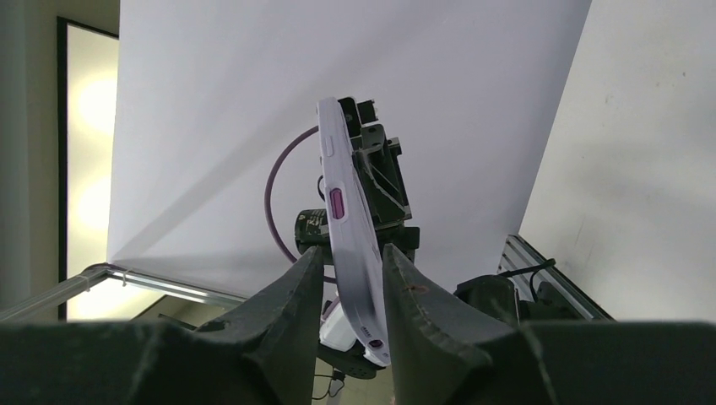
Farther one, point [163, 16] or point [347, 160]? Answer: point [163, 16]
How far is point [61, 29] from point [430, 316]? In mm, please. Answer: about 2484 mm
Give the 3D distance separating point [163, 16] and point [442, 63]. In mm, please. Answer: about 587 mm
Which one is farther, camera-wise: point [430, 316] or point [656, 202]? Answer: point [656, 202]
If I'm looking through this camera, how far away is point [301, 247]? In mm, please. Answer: about 406 mm
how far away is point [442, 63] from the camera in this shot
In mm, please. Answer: about 721 mm
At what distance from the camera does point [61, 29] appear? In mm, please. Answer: about 1820 mm
